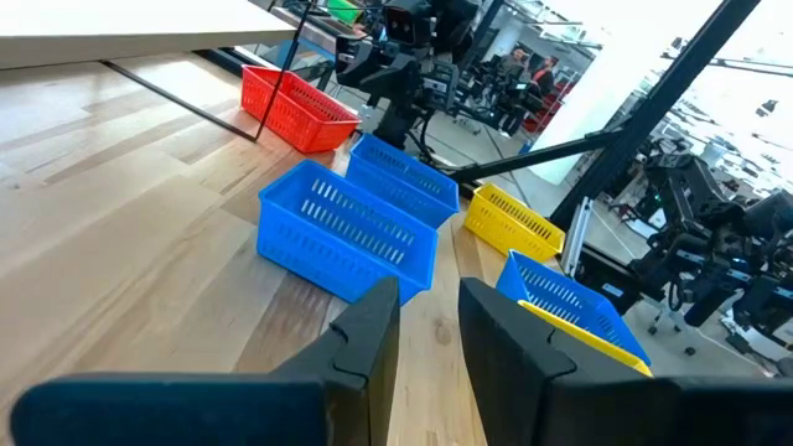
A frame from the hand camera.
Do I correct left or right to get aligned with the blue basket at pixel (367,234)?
Should be left.
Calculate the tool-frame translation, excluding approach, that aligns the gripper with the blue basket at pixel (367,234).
The gripper should go 45 mm left and 98 mm down.
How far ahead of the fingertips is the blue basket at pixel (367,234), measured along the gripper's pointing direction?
About 300 mm.
